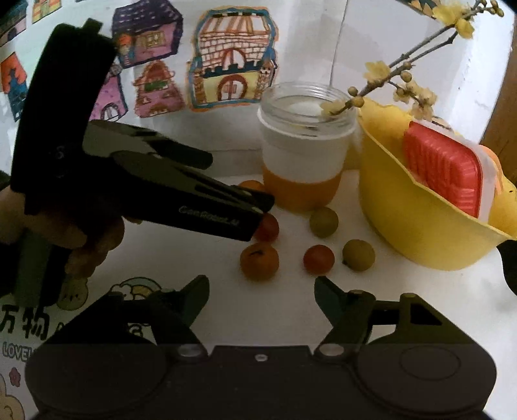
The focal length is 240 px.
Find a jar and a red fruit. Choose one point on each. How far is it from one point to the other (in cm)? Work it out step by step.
Jar: at (305, 145), depth ≈ 17.0 cm
Red fruit: at (318, 259), depth ≈ 18.3 cm
Difference across the image ≈ 8.6 cm
Depth difference = 18.3 - 17.0 = 1.3 cm
Total distance = √(difference across the image² + depth difference²) = √(8.6² + 1.3²) = 8.7 cm
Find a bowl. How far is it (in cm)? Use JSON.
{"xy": [420, 226], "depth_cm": 15.2}
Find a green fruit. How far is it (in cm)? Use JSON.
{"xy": [359, 254], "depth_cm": 18.6}
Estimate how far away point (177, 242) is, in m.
0.204
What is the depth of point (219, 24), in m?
0.145
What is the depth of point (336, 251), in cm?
21.0
